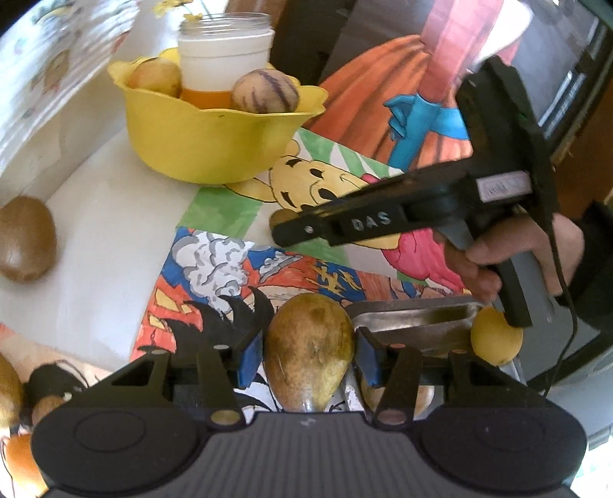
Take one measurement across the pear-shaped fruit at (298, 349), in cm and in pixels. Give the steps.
Real size ≈ 4.3 cm
Edge pixels: (267, 332), (344, 374)
Size in the image = √((344 - 267)² + (374 - 332)²) = 88 px
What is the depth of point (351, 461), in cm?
4.7
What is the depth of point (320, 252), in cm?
25.0
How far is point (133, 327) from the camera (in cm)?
14.8
